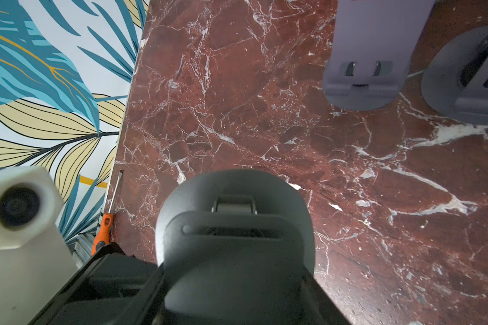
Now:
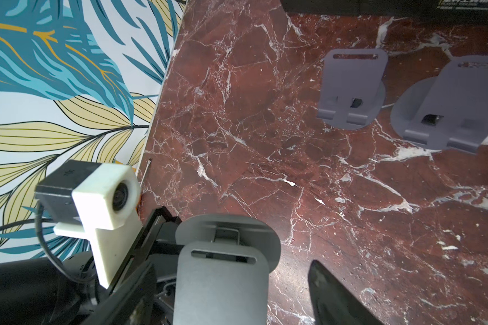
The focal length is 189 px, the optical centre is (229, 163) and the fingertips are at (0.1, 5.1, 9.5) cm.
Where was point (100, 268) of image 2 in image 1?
out of view
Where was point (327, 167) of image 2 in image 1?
[341, 161]
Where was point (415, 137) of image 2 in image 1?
[473, 106]
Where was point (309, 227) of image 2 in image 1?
[324, 242]
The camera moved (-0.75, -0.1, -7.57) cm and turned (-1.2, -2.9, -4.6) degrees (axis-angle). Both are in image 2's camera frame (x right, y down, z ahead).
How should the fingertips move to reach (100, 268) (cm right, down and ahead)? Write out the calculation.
Match in image 1: out of view, so can't triangulate
Depth ≈ 13.5 cm
Right of the camera ≈ -9.3 cm
Down from the camera ≈ 7.1 cm
Offset = (right, down, depth) − fingertips = (-9.3, 7.1, 13.5) − (0.1, 5.1, 9.5) = (-9.4, 2.0, 4.0) cm
If I closed now, would that point be between the fingertips? no
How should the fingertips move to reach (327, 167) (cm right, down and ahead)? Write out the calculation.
Match in image 1: (341, 161)
Lens distortion: small
Without the rotation = (341, 161) rotated by (1.2, 2.9, 4.6) degrees = (354, 167)
Parallax in x = 354 − 327 = 27 px
Pixels from centre = 354 − 229 = 125 px
Depth = (focal length × move right − pixels from centre × move ahead) ÷ parallax = (189 × (-0.75) − 125 × (-7.57)) ÷ 27 = (-141.75 − (-946.25)) ÷ 27 = 804.5 ÷ 27 = 29.8 cm
Right of the camera = (x − centre x) × depth ÷ focal length = (327 − 229) × 29.8 ÷ 189 = 15.5 cm
Down from the camera = (y − centre y) × depth ÷ focal length = (167 − 163) × 29.8 ÷ 189 = 0.6 cm
Offset = (right, down, depth) − fingertips = (15.5, 0.6, 29.8) − (0.1, 5.1, 9.5) = (15.4, -4.5, 20.3) cm
If I closed now, would that point be between the fingertips? no
